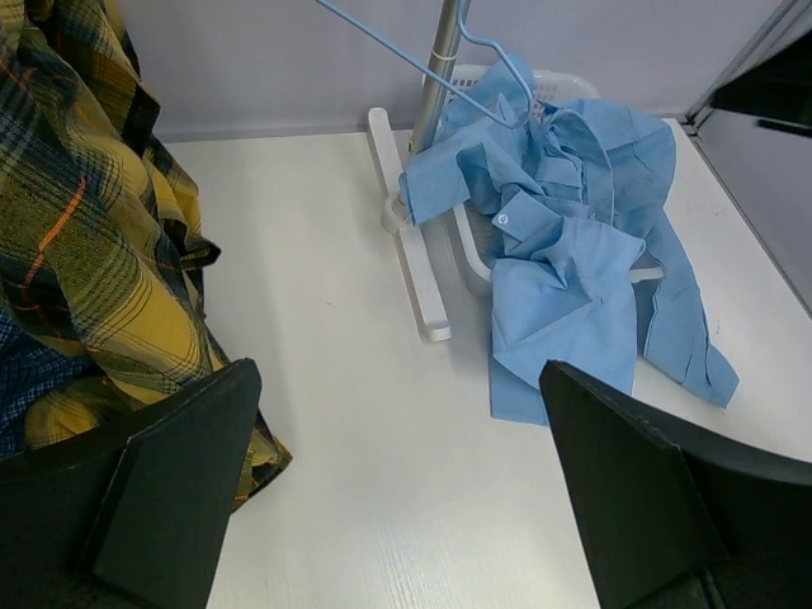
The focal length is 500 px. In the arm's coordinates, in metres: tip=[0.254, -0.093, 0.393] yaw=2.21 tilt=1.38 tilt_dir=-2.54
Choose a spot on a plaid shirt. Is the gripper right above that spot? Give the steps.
Plaid shirt: at (89, 254)
Going straight down, the gripper lands at: (325, 519)
Offset right in the image ≈ -0.121 m
Offset up in the image ≈ 0.061 m
Image right, in the arm's axes = (cos(yaw), sin(yaw)) = (cos(2.21), sin(2.21)) = (-0.597, 0.803)
Image up, in the arm's axes = (-sin(yaw), cos(yaw)) = (-0.803, -0.597)
Move = offset right × image right + offset up × image up = -0.121 × (-0.597, 0.803) + 0.061 × (-0.803, -0.597) = (0.023, -0.134) m
New position = tip + move = (0.254, -0.093) + (0.023, -0.134) = (0.277, -0.227) m
Distance to move = √(0.023² + (-0.134)²) = 0.136 m
Lined up (within 0.02 m)? 0.136 ≥ 0.02, so no
